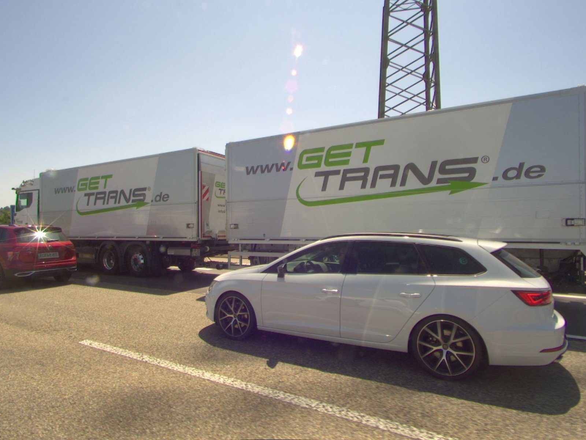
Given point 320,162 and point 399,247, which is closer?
point 399,247

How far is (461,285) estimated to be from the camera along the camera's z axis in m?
3.67

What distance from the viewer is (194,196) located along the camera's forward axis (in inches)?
386

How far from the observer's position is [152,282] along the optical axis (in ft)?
32.8

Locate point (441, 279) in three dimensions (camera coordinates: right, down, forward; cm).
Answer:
(153, 59, 379)

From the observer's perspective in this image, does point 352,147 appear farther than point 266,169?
No

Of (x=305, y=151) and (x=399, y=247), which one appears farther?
(x=305, y=151)

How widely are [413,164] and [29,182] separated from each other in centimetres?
1504

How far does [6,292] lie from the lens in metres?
8.10

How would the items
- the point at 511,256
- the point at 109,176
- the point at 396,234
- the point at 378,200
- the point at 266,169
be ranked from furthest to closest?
the point at 109,176 → the point at 266,169 → the point at 378,200 → the point at 396,234 → the point at 511,256

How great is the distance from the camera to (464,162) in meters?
6.74

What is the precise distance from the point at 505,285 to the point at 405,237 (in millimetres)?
1069

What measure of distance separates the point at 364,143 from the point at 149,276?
7.78 m

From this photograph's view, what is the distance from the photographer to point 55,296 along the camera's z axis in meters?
7.79

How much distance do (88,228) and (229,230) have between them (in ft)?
20.2

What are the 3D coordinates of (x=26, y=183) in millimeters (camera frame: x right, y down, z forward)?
(-11068, -1451, 14342)

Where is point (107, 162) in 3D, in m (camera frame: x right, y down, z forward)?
(-6.18, -1.82, 11.65)

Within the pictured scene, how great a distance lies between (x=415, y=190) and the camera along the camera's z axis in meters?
7.11

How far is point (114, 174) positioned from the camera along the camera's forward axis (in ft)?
37.6

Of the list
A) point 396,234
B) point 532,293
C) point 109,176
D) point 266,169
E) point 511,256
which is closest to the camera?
point 532,293

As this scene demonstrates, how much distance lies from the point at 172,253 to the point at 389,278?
8.07m

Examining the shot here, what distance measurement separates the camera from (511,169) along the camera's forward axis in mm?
6410

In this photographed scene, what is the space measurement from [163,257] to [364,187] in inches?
261
